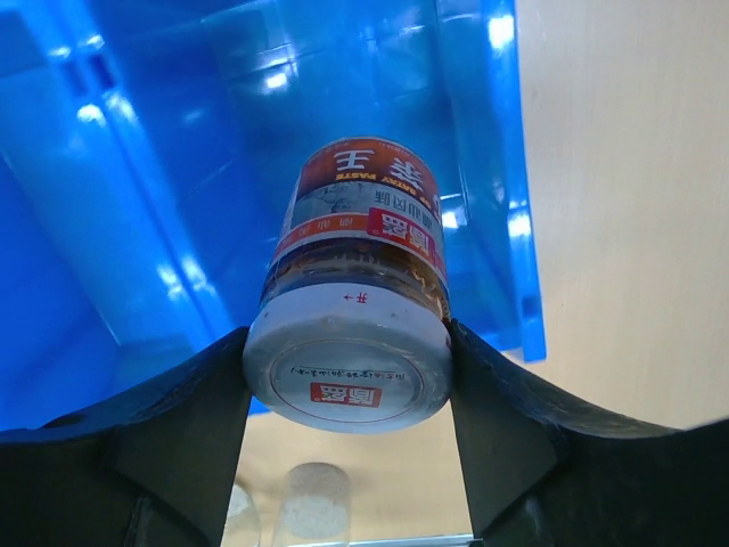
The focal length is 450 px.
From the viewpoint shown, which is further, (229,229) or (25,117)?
(25,117)

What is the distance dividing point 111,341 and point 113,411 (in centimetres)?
29.6

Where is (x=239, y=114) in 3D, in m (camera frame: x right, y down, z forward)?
(-0.076, -0.096, 0.266)

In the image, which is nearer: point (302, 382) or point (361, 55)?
point (302, 382)

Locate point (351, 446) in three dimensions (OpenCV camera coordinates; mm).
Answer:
(-14, 149, 396)

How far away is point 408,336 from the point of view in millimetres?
113

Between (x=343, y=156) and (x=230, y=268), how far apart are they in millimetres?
88

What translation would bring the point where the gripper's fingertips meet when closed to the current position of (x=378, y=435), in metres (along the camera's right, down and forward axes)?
(0.016, 0.119, 0.241)

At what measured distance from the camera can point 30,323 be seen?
27.2cm

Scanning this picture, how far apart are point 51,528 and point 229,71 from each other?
251mm

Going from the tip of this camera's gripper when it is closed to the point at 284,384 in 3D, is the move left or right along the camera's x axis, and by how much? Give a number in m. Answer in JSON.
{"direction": "left", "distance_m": 0.018}

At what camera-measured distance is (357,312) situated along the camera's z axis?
11.2cm

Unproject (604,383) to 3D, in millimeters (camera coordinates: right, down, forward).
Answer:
(194, 87, 365)

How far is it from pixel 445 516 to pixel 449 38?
416mm

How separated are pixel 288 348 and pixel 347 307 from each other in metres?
0.019

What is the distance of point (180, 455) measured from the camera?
0.303 ft

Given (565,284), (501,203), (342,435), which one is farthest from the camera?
(342,435)

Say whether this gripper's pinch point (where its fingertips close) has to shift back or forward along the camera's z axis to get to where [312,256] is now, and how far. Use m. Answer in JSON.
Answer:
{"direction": "back", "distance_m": 0.020}

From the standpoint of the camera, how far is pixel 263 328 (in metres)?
0.119

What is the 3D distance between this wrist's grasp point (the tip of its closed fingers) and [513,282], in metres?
0.088

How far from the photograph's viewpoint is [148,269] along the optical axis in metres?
0.316

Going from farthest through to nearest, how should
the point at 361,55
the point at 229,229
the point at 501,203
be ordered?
the point at 361,55
the point at 229,229
the point at 501,203

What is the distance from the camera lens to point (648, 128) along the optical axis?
276mm

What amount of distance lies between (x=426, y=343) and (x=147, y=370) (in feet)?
0.921

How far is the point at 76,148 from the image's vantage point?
0.277m

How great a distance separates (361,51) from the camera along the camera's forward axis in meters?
0.253

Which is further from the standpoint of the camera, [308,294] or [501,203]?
[501,203]
